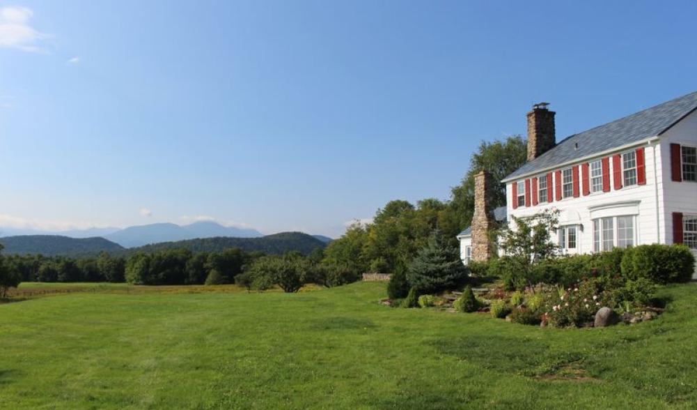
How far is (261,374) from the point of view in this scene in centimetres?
952

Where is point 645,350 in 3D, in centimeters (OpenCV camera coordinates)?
(567, 277, 978)

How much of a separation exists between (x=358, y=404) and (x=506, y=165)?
53.5 meters

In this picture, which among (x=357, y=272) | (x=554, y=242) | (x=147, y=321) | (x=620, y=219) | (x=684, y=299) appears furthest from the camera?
(x=357, y=272)

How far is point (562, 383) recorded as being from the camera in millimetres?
8234

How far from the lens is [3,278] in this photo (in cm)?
4694

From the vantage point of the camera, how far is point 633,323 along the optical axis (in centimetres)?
1255

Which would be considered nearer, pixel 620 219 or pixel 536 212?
pixel 620 219

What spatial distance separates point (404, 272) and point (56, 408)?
1745cm

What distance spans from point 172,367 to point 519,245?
43.2 ft

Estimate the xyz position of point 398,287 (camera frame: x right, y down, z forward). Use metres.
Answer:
(2.24, 3.69, 22.94)

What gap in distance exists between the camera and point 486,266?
87.7 ft

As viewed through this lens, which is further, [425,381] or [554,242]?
[554,242]

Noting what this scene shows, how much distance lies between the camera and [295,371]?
9.74 m

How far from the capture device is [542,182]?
27281 mm

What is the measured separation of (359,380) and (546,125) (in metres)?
25.9

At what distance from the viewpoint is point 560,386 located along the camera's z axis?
26.4 feet

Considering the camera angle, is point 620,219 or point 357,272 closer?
point 620,219

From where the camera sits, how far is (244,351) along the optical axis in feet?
38.7

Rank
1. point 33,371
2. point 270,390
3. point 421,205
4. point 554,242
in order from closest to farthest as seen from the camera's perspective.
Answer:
point 270,390 < point 33,371 < point 554,242 < point 421,205

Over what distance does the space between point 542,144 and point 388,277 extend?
1562 centimetres

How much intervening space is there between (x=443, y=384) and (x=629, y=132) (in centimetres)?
1831

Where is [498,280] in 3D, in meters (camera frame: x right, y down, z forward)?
(7.02, 3.53, 23.97)
